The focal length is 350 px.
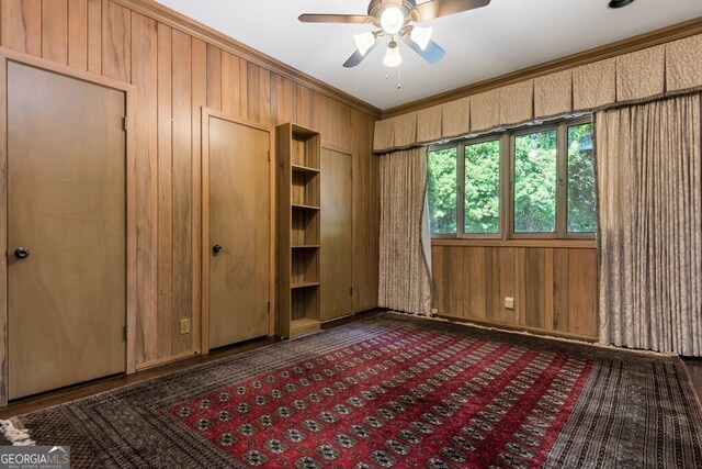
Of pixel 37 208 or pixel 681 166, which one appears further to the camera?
pixel 681 166

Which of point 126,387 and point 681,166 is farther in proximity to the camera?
point 681,166

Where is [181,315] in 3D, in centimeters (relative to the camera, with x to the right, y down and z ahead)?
(-140, 67, 284)

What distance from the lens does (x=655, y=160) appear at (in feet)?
9.68

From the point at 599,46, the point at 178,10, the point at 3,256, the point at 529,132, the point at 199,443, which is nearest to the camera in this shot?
the point at 199,443

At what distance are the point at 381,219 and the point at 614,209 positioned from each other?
262 cm

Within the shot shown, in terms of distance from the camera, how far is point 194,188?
115 inches

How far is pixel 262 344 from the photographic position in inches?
127

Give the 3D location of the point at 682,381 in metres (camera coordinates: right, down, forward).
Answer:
(2.25, 1.00, 2.34)

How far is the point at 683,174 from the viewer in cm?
284

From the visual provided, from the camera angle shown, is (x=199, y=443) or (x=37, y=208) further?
(x=37, y=208)

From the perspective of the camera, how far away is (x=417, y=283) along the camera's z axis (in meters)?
4.44

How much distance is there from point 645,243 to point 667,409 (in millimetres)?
1533

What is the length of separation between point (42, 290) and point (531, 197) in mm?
4285

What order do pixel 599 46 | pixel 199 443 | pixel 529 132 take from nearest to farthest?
pixel 199 443, pixel 599 46, pixel 529 132

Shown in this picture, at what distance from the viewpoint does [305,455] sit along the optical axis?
1578 mm

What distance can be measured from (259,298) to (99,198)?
1.57 metres

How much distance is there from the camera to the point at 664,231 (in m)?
2.90

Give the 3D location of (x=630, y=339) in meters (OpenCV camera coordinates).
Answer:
(2.45, 0.92, 3.02)

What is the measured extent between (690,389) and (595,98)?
8.03 feet

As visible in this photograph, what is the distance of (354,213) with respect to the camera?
4516 mm

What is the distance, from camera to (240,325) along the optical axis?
127 inches

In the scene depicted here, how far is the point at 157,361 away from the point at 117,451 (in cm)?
117
